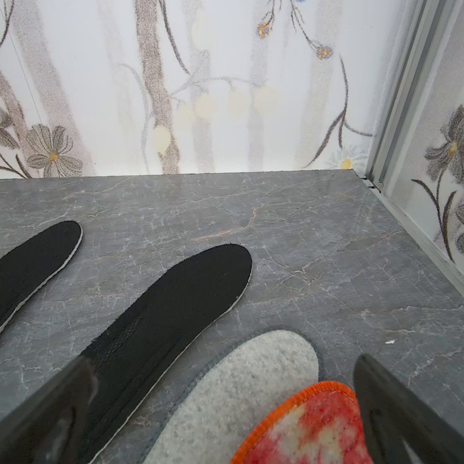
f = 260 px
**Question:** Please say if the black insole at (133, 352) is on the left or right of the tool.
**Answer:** left

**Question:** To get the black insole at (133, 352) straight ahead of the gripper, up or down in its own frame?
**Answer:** down

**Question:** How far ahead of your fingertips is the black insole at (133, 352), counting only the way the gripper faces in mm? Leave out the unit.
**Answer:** 84

